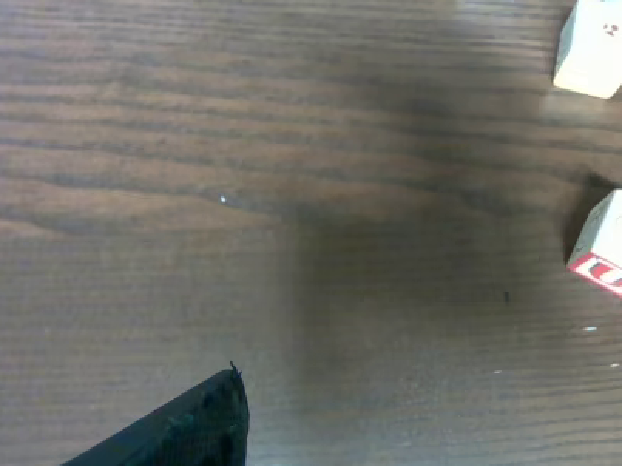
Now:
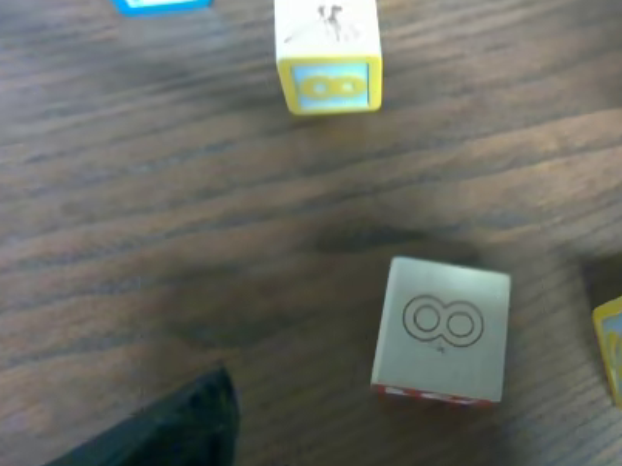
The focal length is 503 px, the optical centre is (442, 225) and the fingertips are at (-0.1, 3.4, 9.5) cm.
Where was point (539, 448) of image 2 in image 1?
out of view
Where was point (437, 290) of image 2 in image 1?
out of view
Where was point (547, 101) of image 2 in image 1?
out of view
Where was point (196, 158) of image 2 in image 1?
[489, 94]
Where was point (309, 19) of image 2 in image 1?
[596, 30]
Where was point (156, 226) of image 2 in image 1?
[458, 128]
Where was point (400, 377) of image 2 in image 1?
[606, 253]
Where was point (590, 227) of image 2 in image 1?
out of view
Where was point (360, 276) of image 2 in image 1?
[573, 198]
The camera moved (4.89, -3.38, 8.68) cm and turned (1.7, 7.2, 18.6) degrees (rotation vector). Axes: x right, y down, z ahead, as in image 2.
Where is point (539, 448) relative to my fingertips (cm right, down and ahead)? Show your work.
Same point in image 1: out of view, so can't triangulate
Depth by eye ≈ 13.7 cm
Right of the camera = (x − centre x) × depth / focal length = (539 − 442) × 13.7 / 503 = 2.6 cm
Down from the camera = (y − centre y) × depth / focal length = (448 − 225) × 13.7 / 503 = 6.1 cm
Offset = (right, down, depth) − fingertips = (2.6, 6.1, 13.7) − (-0.1, 3.4, 9.5) = (2.7, 2.7, 4.2) cm
Is that point where the fingertips would close? no
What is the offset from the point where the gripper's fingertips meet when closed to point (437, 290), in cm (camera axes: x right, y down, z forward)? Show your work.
Same point in image 1: out of view, so can't triangulate
Depth by eye ≈ 11.9 cm
Right of the camera = (x − centre x) × depth / focal length = (437 − 442) × 11.9 / 503 = -0.1 cm
Down from the camera = (y − centre y) × depth / focal length = (290 − 225) × 11.9 / 503 = 1.5 cm
Offset = (right, down, depth) − fingertips = (-0.1, 1.5, 11.9) − (-0.1, 3.4, 9.5) = (0.0, -1.9, 2.4) cm
Is that point where the fingertips would close? no
